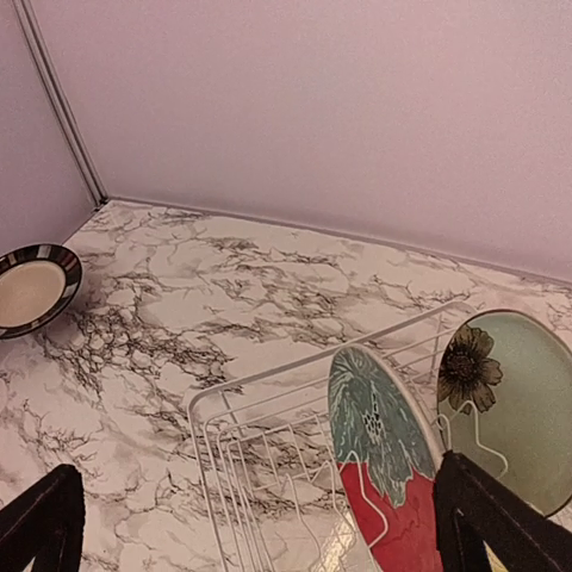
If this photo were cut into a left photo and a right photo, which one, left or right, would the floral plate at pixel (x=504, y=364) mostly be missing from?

left

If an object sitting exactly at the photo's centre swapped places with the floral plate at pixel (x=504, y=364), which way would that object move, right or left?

right

